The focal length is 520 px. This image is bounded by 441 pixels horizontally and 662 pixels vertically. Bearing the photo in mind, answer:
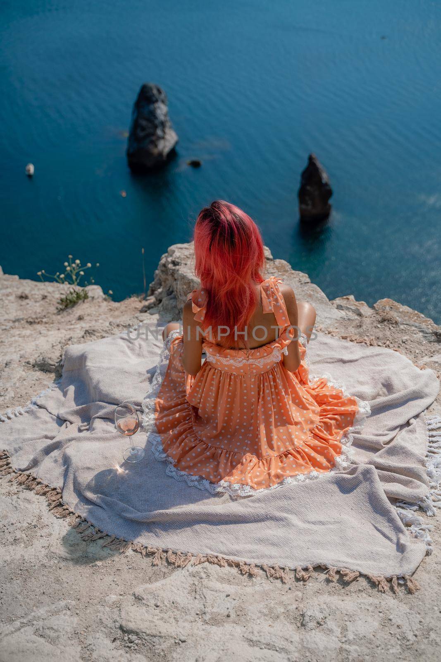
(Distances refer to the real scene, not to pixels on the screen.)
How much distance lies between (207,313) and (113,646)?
186 centimetres

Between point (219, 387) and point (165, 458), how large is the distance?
59 centimetres

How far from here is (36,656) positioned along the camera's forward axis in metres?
2.63

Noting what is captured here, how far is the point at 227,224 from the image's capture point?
9.44 ft

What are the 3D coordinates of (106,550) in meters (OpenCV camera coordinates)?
(-0.68, 1.31, 3.12)

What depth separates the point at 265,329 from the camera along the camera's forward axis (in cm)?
328

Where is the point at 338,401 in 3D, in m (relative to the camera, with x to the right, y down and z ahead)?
(0.85, 0.51, 3.74)

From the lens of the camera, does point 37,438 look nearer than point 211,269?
No

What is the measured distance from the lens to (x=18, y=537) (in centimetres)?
326

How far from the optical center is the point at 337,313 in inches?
209

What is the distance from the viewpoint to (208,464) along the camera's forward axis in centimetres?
343

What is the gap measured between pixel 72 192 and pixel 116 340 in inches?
381

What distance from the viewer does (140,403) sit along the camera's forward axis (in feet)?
13.1

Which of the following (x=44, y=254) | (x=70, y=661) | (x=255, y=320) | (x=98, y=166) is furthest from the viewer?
(x=98, y=166)

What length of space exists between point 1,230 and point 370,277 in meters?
8.37

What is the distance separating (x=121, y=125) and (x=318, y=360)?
13982 millimetres

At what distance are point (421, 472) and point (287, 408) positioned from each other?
3.05ft

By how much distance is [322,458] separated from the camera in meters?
3.38

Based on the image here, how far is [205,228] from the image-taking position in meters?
2.95

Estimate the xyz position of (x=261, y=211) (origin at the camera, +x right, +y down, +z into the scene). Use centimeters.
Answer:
(96, -281, 1228)

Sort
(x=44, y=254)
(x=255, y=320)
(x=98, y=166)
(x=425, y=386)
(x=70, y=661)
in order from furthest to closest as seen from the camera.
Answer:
(x=98, y=166) > (x=44, y=254) > (x=425, y=386) > (x=255, y=320) > (x=70, y=661)

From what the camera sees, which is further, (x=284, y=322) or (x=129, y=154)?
(x=129, y=154)

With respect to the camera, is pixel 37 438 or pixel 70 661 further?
pixel 37 438
